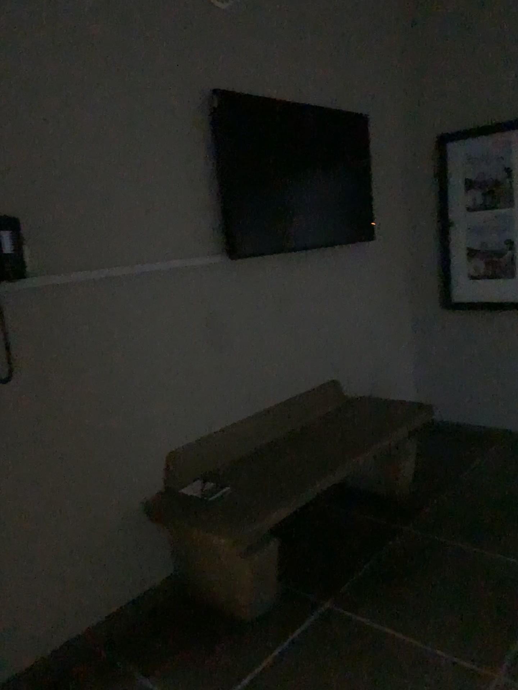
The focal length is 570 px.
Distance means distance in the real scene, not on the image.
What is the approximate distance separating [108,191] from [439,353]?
267 cm

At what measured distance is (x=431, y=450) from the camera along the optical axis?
3.68m

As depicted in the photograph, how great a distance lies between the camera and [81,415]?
2.16 metres

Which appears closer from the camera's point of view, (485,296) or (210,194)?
(210,194)

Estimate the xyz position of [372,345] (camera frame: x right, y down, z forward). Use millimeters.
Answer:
(748, 50, 3738)

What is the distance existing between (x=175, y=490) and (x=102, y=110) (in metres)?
1.54

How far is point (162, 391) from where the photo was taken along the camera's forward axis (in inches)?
96.5

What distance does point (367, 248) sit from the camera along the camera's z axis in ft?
12.0

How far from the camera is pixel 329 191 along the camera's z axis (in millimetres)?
3154

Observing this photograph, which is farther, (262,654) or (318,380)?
(318,380)

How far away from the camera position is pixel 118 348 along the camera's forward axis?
228cm

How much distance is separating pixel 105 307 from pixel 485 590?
1.88m

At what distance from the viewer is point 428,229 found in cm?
390

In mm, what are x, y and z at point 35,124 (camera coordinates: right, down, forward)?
(-763, -732, 1961)

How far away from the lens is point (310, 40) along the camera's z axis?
122 inches

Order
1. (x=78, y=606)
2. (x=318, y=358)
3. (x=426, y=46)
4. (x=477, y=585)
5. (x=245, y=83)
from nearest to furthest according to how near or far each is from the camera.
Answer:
1. (x=78, y=606)
2. (x=477, y=585)
3. (x=245, y=83)
4. (x=318, y=358)
5. (x=426, y=46)

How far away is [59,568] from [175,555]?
1.79 feet

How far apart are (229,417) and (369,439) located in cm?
71

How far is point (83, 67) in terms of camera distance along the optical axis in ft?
6.85

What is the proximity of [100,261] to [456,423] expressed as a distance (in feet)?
9.31

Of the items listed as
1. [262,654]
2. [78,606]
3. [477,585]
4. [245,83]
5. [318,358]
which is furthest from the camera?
[318,358]

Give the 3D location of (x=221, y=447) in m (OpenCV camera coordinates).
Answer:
(-0.17, 0.51, 2.67)
